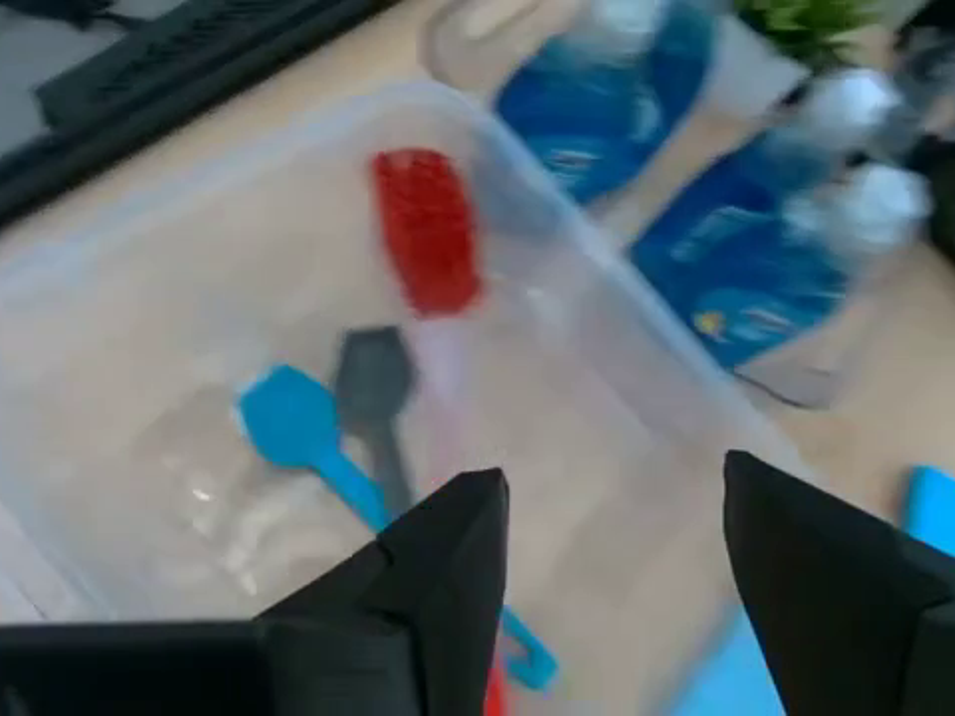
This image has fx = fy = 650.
From the viewpoint of this photo, the blue brush at (x=289, y=400) is 11.4 inches away.
Compared with the fingertips, the blue brush at (x=289, y=400) sits off to the side by 5.0 inches to the left.
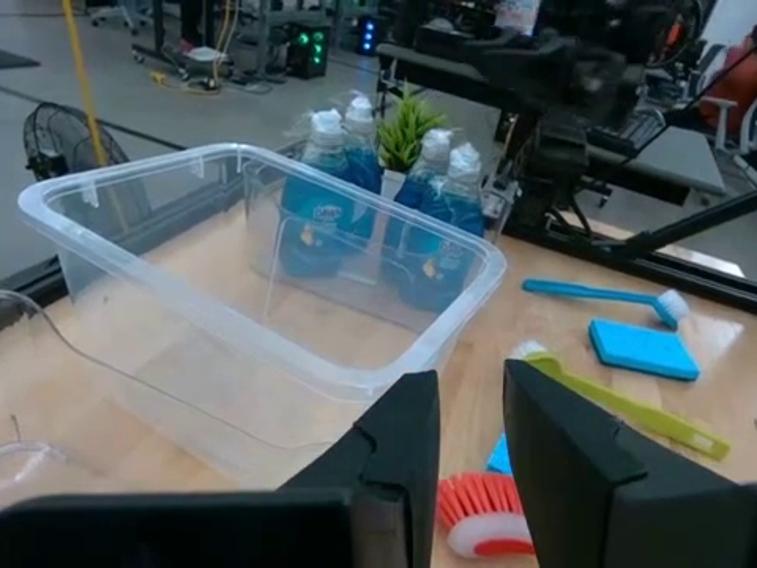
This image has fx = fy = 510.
From the viewpoint of this photo, the blue bottle at (x=429, y=168) is 19.7 inches away.
